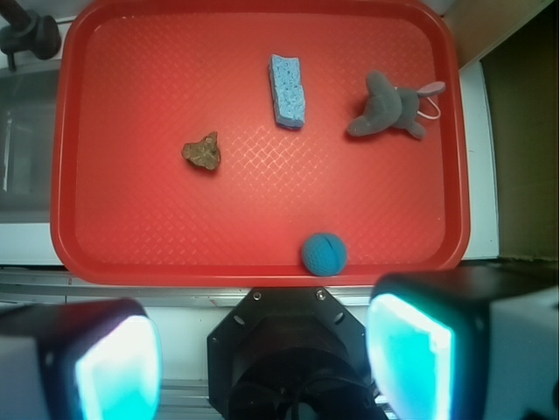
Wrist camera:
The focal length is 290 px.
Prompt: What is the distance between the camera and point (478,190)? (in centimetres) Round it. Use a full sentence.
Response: Point (478,190) has a depth from the camera of 30 centimetres.

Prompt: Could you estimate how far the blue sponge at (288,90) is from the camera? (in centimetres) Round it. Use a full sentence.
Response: Relative to the camera, the blue sponge at (288,90) sits at a depth of 27 centimetres.

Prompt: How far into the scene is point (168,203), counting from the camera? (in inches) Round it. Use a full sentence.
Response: From the lens, point (168,203) is about 11 inches away.

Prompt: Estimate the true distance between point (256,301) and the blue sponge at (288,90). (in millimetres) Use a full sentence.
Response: distance from point (256,301) to the blue sponge at (288,90) is roughly 201 millimetres

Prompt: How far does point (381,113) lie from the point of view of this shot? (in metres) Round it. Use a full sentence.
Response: The distance from the camera to point (381,113) is 0.25 metres.

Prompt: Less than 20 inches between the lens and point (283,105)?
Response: Yes.

